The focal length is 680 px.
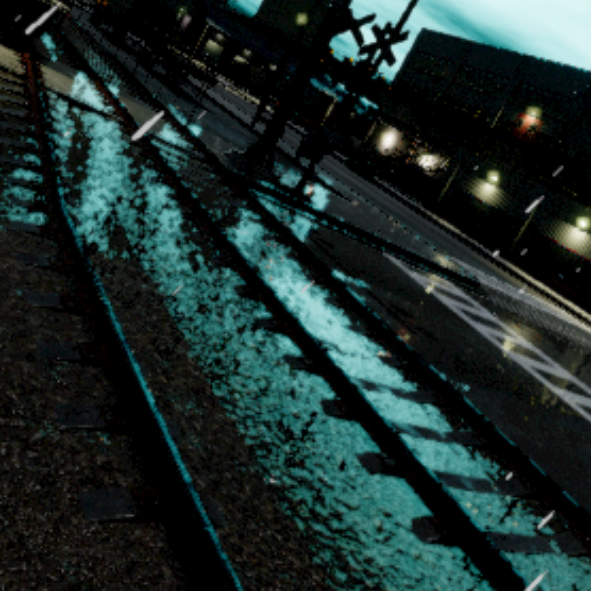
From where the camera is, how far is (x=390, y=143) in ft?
219

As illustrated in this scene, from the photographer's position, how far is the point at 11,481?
12.0 ft

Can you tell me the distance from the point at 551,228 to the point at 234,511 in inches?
1493

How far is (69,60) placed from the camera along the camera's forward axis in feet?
66.5

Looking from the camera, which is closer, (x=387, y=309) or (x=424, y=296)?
(x=387, y=309)

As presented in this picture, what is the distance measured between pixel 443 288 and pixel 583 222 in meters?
22.1

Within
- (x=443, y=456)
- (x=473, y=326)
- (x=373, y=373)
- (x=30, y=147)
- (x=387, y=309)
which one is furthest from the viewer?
(x=473, y=326)

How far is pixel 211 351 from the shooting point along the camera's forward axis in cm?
661

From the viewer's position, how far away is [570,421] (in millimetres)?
11842

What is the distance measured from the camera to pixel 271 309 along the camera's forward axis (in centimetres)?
812

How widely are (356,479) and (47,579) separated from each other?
2759 millimetres

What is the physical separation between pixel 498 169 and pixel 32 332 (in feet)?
138

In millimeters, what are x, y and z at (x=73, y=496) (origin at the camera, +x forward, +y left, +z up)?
(3780, 1153, -1038)

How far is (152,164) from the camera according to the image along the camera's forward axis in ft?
40.1

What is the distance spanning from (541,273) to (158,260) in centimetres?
3415

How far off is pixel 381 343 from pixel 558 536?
3752 mm

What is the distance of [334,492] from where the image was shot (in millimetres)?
5234

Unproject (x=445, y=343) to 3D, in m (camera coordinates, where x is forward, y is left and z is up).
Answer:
(12.47, -2.80, -0.83)

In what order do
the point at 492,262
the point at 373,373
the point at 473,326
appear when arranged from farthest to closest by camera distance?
the point at 492,262 → the point at 473,326 → the point at 373,373

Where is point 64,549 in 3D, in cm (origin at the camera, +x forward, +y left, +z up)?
(342, 108, -118)

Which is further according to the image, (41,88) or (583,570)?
(41,88)

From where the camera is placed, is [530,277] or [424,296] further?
[530,277]

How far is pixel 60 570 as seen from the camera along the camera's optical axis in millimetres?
3294
